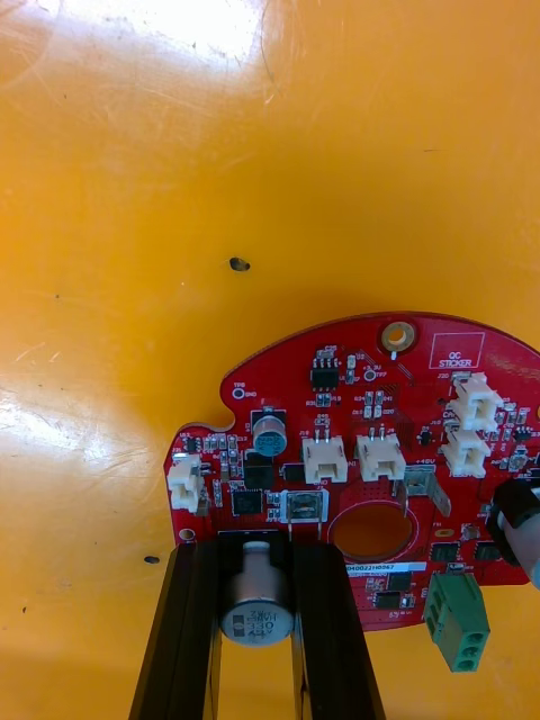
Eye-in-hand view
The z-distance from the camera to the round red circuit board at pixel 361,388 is 8cm.
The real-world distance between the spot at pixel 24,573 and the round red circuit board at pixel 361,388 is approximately 11cm.
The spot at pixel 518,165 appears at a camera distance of 8cm.
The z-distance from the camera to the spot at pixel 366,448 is 8cm.
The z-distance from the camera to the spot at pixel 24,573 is 12cm.
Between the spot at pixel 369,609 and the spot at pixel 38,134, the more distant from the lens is the spot at pixel 369,609.
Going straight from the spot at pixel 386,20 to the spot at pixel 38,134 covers 6cm.
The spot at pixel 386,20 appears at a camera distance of 7cm.
